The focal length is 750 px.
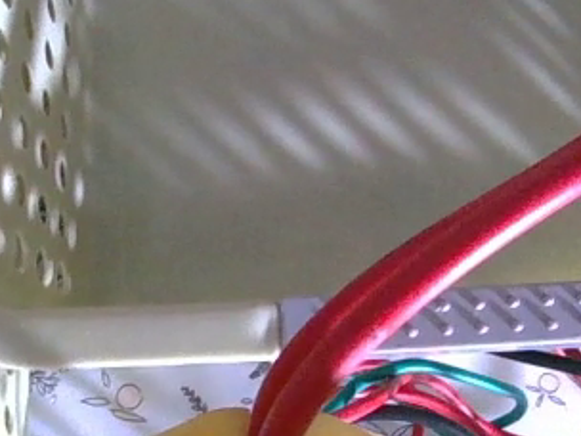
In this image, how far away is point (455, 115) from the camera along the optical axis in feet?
0.776

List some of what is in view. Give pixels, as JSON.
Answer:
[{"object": "doubled red cable", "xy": [532, 196]}]

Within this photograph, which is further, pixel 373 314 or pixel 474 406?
pixel 474 406

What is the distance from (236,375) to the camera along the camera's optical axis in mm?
215

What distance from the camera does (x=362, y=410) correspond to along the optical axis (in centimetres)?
19.4

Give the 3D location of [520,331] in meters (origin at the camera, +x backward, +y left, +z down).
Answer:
(-0.138, -0.041, 0.020)

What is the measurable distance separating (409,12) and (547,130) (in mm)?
59

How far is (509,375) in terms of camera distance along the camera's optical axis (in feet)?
0.718

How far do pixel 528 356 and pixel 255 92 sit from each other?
112 millimetres

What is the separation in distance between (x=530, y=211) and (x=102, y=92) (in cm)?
18.9

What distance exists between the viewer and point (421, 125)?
23.5 centimetres

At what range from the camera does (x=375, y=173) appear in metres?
0.230

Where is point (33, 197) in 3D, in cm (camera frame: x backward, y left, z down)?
(-17.7, 6.2, -0.5)

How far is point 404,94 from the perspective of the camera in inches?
9.36

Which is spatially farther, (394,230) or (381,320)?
(394,230)

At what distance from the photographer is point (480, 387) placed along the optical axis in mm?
216

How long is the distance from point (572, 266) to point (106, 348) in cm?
14.7
